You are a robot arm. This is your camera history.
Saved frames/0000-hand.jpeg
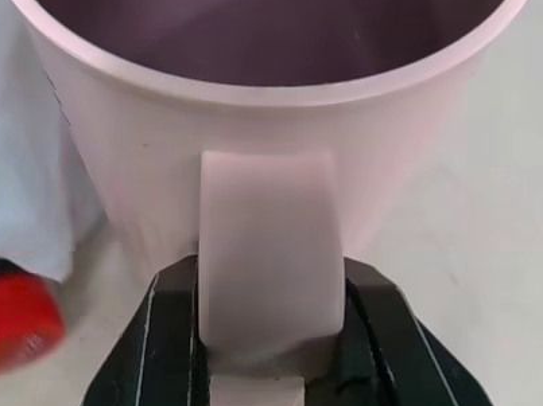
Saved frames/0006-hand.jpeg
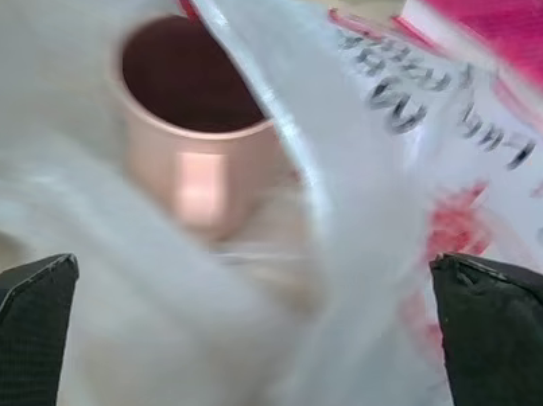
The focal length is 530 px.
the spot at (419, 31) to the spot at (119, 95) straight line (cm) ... 29.0
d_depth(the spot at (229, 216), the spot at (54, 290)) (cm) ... 15.6
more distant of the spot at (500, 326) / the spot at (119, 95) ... spot at (119, 95)
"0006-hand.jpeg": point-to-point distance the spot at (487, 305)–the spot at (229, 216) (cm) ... 16.5
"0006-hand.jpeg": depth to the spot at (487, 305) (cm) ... 8.6
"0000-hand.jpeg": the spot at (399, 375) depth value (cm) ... 6.3
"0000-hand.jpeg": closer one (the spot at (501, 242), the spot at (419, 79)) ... spot at (419, 79)
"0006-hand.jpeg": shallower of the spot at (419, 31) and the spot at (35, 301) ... spot at (35, 301)
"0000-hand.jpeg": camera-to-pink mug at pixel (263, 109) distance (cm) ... 6.2
